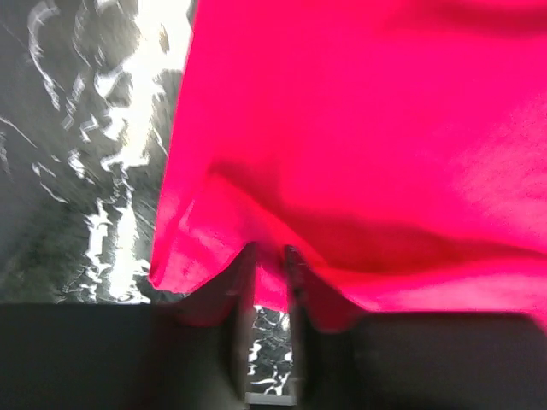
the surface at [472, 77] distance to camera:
14.9 cm.
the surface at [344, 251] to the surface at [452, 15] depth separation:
7.7 cm.
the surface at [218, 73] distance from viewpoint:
14.1 cm.
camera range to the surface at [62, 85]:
13.8 cm.
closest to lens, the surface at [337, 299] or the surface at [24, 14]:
The surface at [337, 299].
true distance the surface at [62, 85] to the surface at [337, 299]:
13.9 cm.
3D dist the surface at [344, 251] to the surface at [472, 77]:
11.4 cm.
